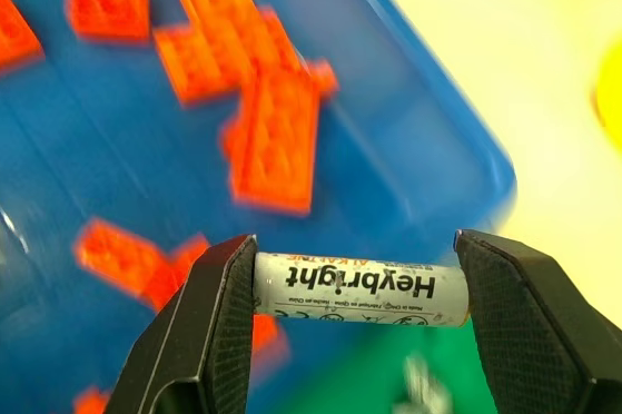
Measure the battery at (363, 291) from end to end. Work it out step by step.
True size ≈ 4.6 cm
Edges: (255, 283), (468, 299)
Size in the image = sqrt((468 - 255)^2 + (299 - 283)^2) = 214 px
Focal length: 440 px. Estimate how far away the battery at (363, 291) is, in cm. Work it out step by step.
Depth = focal length * true size / size in the image = 440 * 4.6 / 214 = 9.5 cm
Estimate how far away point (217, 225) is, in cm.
18.1
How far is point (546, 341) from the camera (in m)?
0.064
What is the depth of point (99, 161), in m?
0.180
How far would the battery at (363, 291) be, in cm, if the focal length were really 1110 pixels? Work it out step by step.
Depth = focal length * true size / size in the image = 1110 * 4.6 / 214 = 23.9 cm
